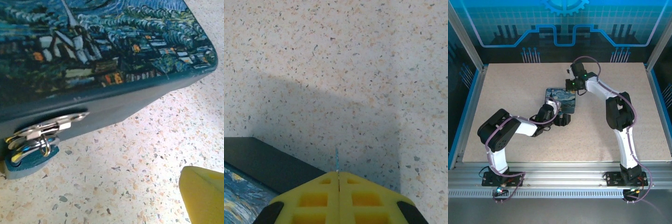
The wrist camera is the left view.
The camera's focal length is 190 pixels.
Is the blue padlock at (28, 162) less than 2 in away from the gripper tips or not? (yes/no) yes
